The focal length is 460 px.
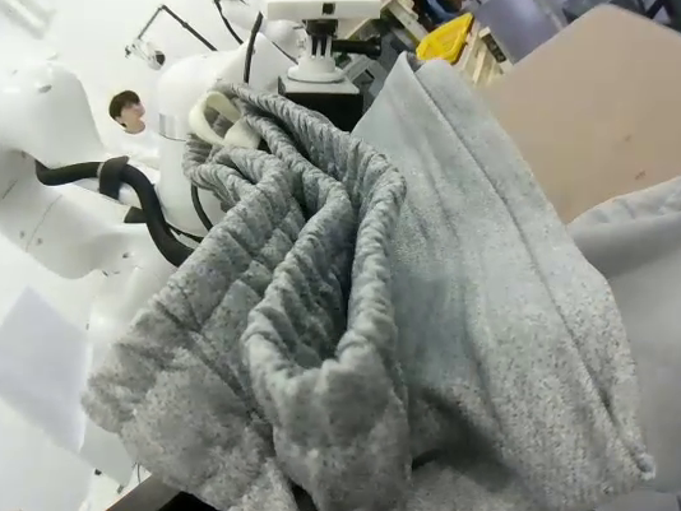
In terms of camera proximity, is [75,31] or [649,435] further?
[75,31]

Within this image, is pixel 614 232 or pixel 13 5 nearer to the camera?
pixel 614 232

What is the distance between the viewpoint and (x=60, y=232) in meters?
0.656

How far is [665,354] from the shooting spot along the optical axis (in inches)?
10.40

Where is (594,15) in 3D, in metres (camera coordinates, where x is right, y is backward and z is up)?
(0.391, -0.571, 0.372)

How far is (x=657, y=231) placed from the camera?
323mm

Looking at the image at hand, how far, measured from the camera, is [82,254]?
68.2 centimetres

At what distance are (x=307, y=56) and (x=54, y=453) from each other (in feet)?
6.784

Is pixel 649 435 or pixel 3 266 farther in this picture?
pixel 3 266

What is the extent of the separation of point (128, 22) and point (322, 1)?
13.579ft

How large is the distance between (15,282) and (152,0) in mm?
2606

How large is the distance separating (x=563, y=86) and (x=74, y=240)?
0.765 meters

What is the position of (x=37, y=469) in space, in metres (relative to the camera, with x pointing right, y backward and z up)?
(-1.288, -1.511, -0.903)

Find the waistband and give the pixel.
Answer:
(324, 319)

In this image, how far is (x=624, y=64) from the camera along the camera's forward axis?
464mm

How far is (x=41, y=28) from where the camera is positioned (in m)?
3.237

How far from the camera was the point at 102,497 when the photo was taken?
1.023 meters

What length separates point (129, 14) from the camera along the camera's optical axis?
3374 millimetres
